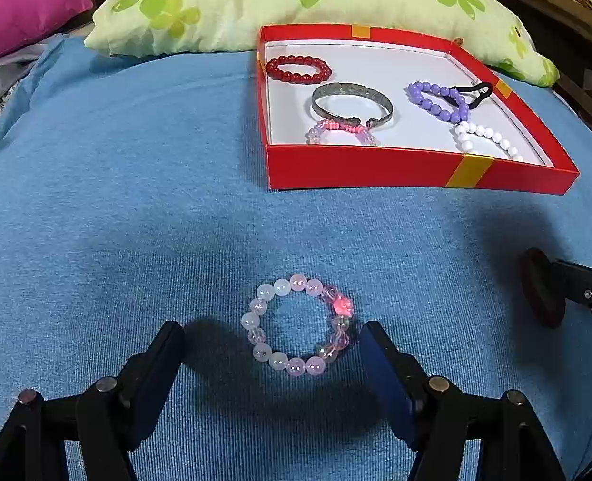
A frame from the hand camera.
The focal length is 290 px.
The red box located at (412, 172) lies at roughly 6.2 inches from the camera.
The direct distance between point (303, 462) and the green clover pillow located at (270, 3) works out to 17.1 inches.
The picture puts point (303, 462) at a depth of 3.7 inches.
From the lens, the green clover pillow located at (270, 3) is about 11.0 inches away.
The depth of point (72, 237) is 5.8 inches.
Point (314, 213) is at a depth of 6.2 inches.
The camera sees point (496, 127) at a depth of 8.5 inches.
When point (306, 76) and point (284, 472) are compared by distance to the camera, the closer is point (284, 472).
